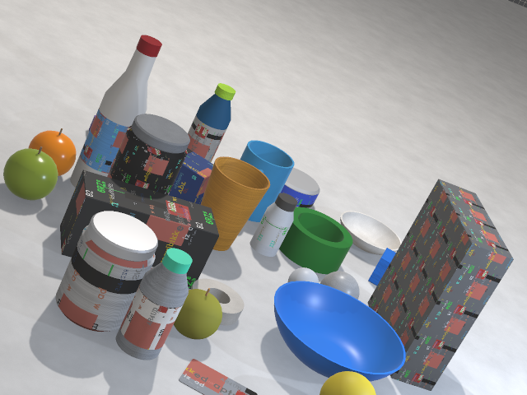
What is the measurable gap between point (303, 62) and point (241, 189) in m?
1.113

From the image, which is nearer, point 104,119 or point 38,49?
point 104,119

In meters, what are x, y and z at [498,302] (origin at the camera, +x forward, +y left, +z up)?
(1.730, -0.389, -0.174)

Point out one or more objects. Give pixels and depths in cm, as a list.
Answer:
- bowl (336,332): 138.3 cm

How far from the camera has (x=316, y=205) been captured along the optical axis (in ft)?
5.753

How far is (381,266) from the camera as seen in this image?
61.86 inches

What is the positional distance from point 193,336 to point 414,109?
1.435 m

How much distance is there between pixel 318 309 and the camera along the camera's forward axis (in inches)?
54.62

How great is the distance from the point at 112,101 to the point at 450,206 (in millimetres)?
467

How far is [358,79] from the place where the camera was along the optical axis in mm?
2544

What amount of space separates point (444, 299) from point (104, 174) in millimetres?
486

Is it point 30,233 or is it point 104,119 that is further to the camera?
point 104,119

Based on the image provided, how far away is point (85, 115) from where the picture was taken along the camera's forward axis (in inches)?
65.50

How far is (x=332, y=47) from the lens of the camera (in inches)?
106.37

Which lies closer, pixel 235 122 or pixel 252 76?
pixel 235 122

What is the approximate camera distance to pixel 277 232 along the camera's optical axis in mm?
1494

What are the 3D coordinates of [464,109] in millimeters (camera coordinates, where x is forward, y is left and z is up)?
(2729, -524, 229)

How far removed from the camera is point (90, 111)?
5.536ft
